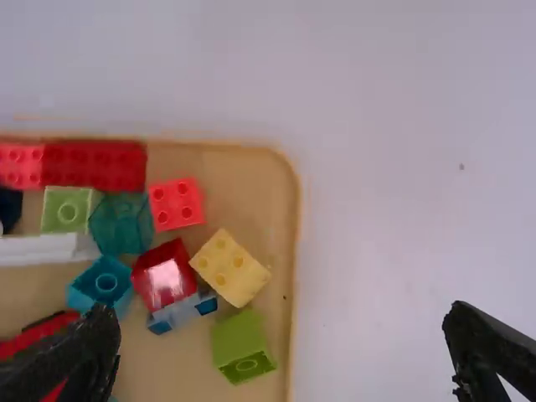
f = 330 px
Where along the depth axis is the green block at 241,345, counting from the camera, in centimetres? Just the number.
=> 20.3
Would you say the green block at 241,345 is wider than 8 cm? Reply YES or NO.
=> NO
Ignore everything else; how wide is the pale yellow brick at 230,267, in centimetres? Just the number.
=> 3.3
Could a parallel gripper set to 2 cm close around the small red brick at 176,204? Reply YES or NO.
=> NO
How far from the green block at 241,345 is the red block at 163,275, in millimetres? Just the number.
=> 66
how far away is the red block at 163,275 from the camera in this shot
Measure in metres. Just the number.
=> 0.209
